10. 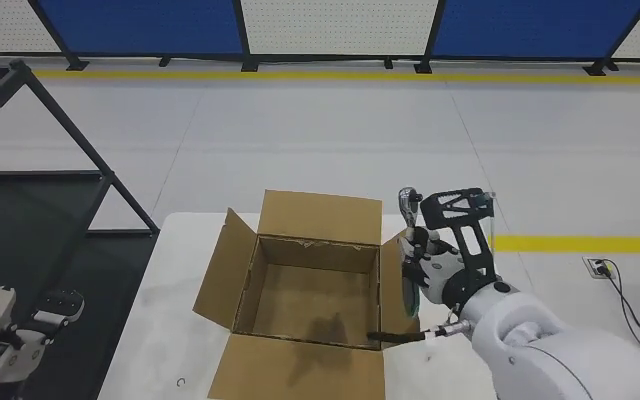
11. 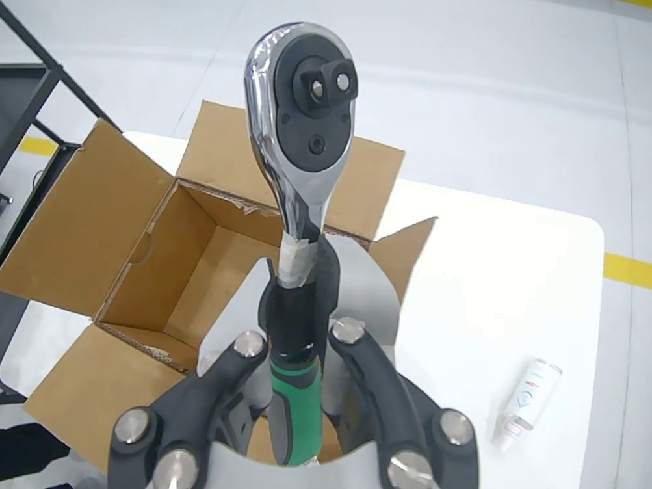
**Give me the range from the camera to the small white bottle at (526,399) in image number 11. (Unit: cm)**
approximately 40.5 cm

